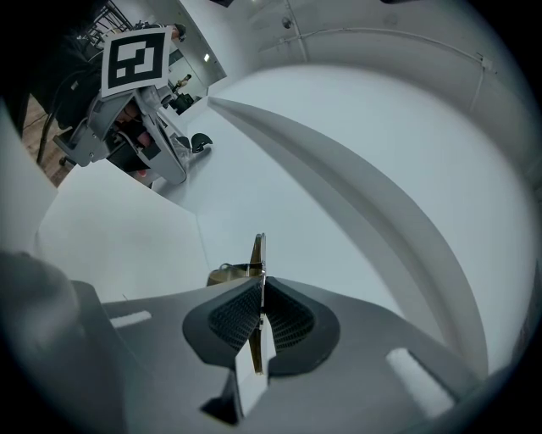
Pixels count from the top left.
Compared with the surface at (175, 268), is the surface at (246, 167) closer to the camera?
no

Now determine: the surface at (319, 271) or the surface at (196, 211), which is farther from the camera?
the surface at (196, 211)

I need the actual distance from the surface at (196, 211) to the surface at (179, 133), not the on-screen one. No need to be exact.
155 centimeters

